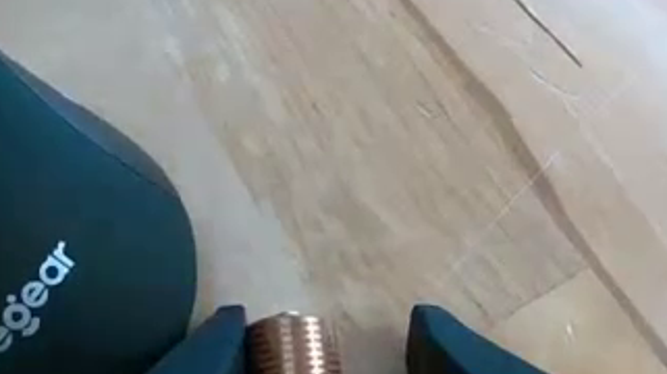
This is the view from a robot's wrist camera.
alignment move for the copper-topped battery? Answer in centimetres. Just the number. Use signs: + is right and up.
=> -0.9, 0.5
